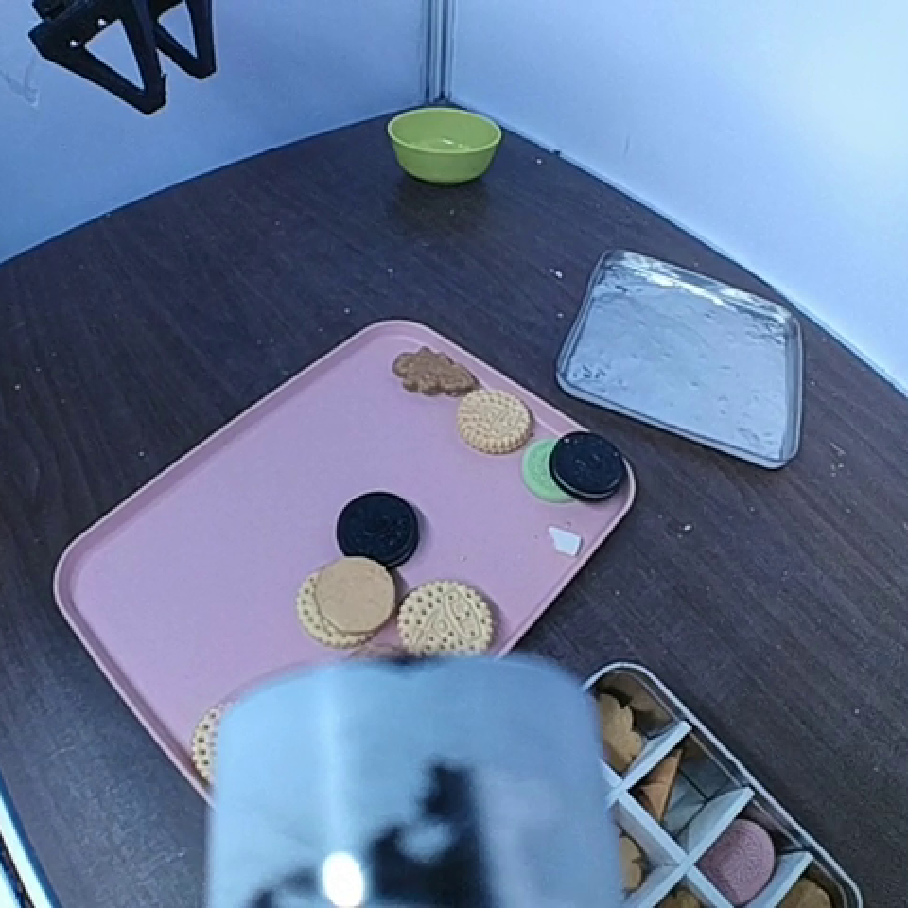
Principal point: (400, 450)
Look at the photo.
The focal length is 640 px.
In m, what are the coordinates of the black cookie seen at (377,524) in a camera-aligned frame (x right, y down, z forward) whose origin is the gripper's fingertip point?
(-0.015, -0.013, 0.263)
